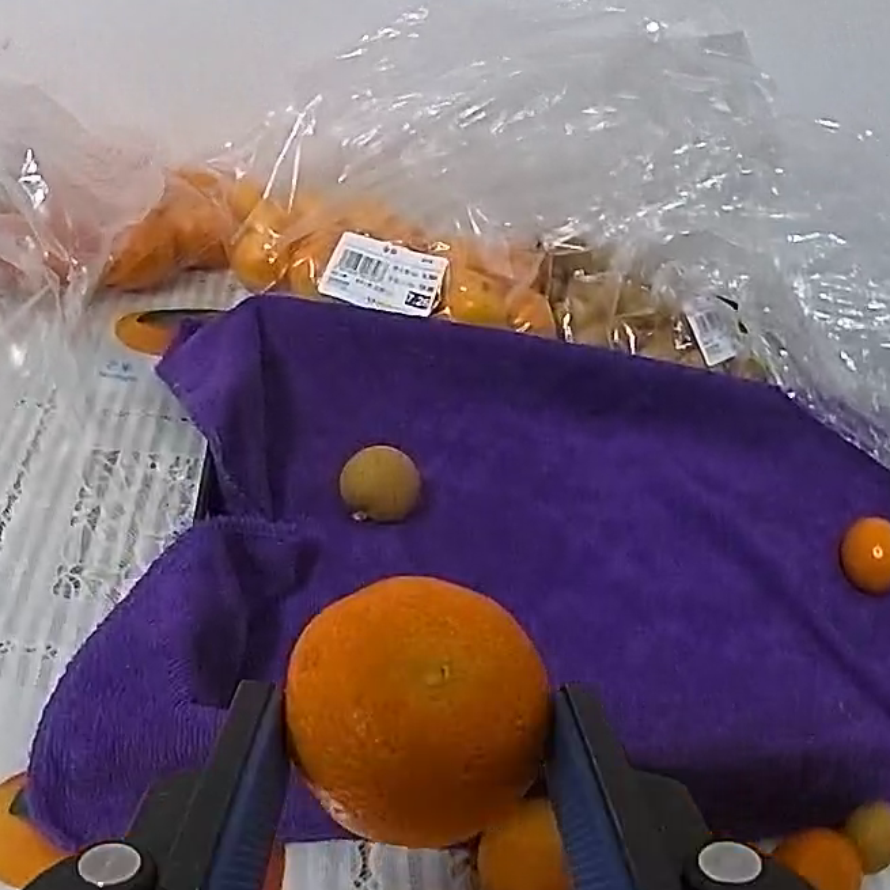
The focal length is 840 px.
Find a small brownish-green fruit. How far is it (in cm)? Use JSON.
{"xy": [379, 484], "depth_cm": 28.9}
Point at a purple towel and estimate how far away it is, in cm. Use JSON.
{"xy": [567, 637], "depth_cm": 27.9}
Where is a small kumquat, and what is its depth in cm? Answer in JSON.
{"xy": [875, 556], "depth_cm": 31.9}
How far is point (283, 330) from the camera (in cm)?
33.6
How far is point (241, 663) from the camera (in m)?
0.236
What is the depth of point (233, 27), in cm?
41.5
